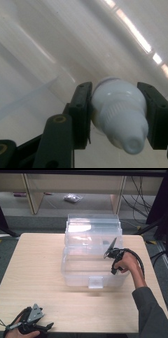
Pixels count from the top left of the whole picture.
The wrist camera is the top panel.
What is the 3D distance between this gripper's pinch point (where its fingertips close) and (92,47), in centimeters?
5.9

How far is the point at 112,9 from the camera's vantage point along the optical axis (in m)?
0.138

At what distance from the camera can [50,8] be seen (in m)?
0.143

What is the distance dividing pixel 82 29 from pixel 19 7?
0.198 feet

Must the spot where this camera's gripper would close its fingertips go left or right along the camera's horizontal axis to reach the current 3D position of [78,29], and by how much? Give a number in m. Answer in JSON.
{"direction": "left", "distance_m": 0.025}

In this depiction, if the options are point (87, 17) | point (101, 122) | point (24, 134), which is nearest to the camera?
point (101, 122)

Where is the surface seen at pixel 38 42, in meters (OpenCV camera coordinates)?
(-0.044, -0.040, 0.152)

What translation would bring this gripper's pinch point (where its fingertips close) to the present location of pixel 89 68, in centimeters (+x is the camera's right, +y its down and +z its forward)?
(-1.5, -2.4, 4.4)

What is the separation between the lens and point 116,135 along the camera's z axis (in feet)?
0.203

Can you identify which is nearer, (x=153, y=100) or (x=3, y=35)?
(x=153, y=100)

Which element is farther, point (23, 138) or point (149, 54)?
point (23, 138)

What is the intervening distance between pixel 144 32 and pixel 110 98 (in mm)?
95

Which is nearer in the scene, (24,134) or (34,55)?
(34,55)

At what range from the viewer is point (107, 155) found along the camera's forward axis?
0.587 feet

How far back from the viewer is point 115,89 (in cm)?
8.2

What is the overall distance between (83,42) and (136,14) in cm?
5.6

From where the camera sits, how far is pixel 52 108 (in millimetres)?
169

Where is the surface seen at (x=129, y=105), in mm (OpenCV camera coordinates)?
(22, 10, 70)

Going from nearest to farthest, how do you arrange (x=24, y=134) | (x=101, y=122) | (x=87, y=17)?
(x=101, y=122) < (x=87, y=17) < (x=24, y=134)

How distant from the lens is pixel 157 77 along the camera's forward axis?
0.150 meters

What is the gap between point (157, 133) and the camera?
0.238 feet

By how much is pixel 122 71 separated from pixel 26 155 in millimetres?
115

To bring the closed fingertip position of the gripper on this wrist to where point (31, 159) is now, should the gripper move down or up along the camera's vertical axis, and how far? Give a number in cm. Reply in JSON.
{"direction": "down", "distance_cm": 2.1}

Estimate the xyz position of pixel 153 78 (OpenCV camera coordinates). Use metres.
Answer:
(0.072, -0.005, 0.151)

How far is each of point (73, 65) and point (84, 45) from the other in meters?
0.022

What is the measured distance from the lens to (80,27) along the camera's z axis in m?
0.145
